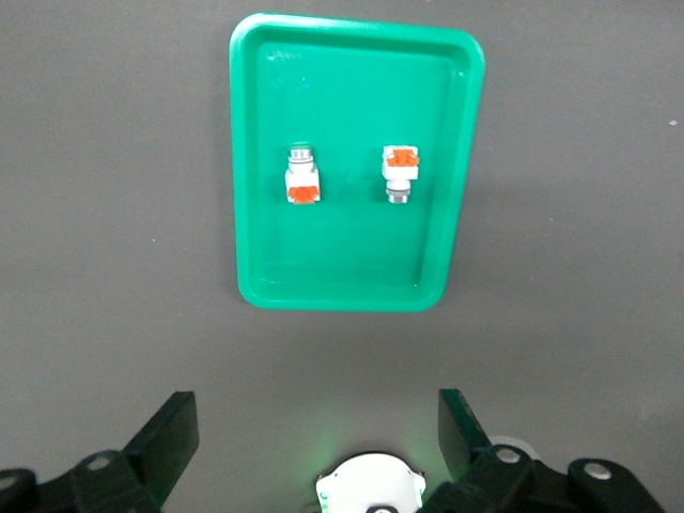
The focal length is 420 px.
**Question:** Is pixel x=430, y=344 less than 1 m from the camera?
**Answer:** Yep.

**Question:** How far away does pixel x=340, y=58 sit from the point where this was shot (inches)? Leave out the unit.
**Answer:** 17.5

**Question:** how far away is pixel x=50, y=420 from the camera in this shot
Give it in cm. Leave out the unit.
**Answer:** 61.5

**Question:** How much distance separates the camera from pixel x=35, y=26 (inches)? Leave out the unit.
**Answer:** 16.3

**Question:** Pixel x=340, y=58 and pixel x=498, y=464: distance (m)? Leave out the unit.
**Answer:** 0.439

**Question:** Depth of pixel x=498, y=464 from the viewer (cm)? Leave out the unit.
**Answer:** 10.1

